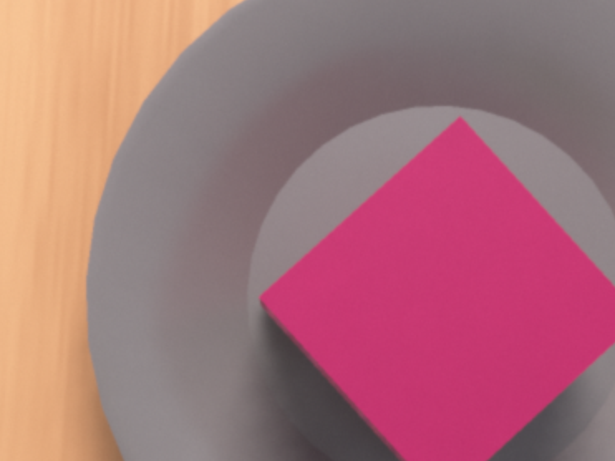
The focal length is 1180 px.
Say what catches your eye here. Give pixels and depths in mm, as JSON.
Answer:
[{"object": "block", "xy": [450, 309], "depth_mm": 231}, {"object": "plate", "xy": [307, 158], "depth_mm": 287}]

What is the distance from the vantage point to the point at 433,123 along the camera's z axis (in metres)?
0.289

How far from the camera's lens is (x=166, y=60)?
0.292 meters

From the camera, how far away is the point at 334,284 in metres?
0.231

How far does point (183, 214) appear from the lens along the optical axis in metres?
0.276

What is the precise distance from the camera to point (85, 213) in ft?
0.945

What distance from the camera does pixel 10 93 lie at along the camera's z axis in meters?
0.290

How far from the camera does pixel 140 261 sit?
272mm
